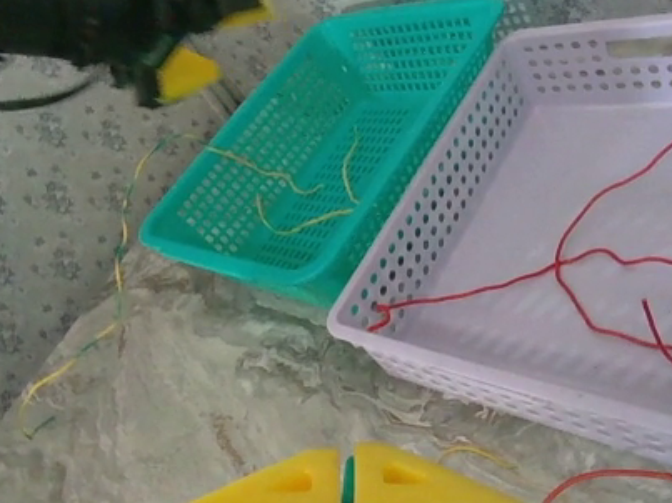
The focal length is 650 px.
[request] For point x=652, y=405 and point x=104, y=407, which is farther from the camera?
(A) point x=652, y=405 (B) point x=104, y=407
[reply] (B)
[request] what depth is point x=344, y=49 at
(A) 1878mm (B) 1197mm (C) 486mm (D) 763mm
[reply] (D)
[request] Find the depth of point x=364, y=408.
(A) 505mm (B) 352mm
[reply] (A)
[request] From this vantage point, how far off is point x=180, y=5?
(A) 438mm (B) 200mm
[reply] (A)
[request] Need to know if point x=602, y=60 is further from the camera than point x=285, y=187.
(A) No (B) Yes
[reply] (A)
